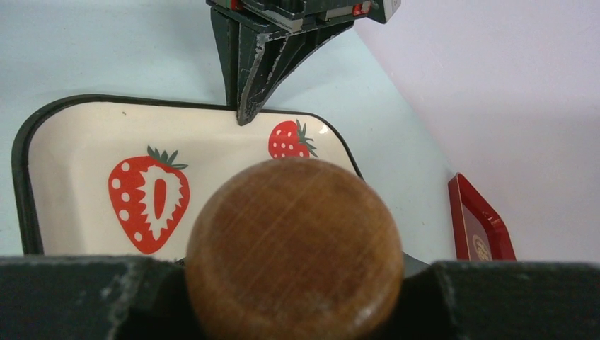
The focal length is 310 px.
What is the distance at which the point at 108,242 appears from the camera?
0.155 meters

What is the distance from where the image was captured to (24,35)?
181mm

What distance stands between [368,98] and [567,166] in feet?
1.175

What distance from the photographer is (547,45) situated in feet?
1.516

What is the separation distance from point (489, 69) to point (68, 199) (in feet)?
1.951

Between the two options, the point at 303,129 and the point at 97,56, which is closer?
the point at 97,56

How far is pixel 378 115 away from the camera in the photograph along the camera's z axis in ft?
1.561

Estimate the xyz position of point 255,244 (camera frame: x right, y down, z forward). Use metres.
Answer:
(-0.009, 0.015, 0.061)

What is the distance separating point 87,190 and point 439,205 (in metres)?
0.446

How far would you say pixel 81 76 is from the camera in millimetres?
192

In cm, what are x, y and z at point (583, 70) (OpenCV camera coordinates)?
(42.0, -15.1, 45.2)

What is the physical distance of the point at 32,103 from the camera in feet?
0.546

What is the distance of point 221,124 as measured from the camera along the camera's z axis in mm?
236

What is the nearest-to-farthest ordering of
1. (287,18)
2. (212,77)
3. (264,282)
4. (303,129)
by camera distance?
1. (264,282)
2. (287,18)
3. (212,77)
4. (303,129)

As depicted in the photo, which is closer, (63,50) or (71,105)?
(71,105)

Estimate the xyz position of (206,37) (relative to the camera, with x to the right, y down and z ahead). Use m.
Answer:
(-0.092, -0.128, 0.292)

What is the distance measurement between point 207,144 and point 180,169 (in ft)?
0.107

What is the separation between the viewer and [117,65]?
21.3 cm

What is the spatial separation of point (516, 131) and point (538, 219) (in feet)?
0.572

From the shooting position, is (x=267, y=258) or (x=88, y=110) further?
(x=88, y=110)

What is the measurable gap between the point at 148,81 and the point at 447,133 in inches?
21.07

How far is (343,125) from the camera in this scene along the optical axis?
0.384m

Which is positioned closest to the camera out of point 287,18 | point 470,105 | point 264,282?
point 264,282
